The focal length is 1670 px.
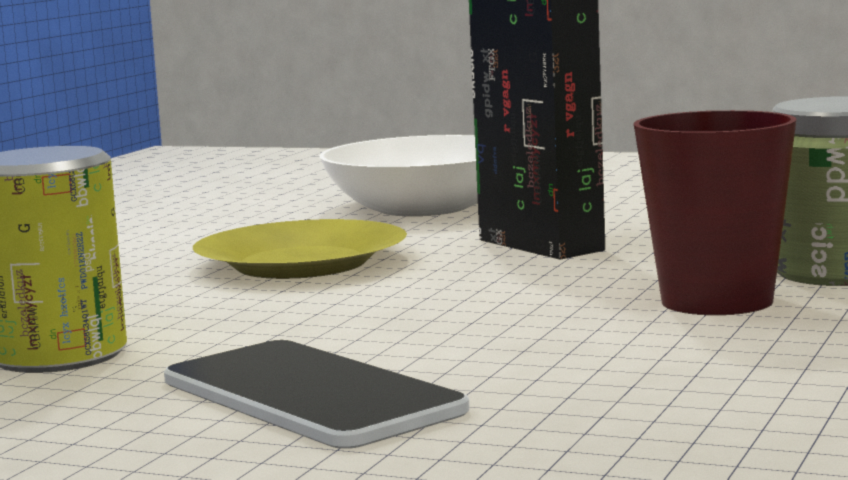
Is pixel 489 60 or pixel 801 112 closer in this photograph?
pixel 801 112

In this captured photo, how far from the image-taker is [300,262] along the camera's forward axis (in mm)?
1033

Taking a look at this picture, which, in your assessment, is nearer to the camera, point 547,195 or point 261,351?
point 261,351

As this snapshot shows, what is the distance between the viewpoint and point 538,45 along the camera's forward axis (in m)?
1.060

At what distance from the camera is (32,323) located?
862 mm

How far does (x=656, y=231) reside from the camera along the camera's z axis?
0.927m

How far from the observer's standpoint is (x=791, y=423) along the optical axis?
2.387 ft

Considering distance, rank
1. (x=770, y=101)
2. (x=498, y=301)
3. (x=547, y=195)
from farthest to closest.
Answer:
(x=770, y=101) > (x=547, y=195) > (x=498, y=301)

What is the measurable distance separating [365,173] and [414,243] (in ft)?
0.288

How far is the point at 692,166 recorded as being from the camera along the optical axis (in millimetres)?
893

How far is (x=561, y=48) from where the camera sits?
1.053 m

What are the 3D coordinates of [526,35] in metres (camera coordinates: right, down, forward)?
(0.066, -0.131, 1.069)

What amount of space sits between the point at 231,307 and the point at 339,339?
111 mm

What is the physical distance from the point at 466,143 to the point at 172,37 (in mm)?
3697

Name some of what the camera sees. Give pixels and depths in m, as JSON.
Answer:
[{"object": "cup", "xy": [716, 205], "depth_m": 0.896}, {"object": "phone", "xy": [317, 393], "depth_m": 0.780}]

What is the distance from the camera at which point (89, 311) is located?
2.855 ft

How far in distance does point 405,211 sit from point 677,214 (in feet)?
1.194

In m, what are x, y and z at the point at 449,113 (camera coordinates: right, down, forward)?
(0.068, -0.337, 4.443)
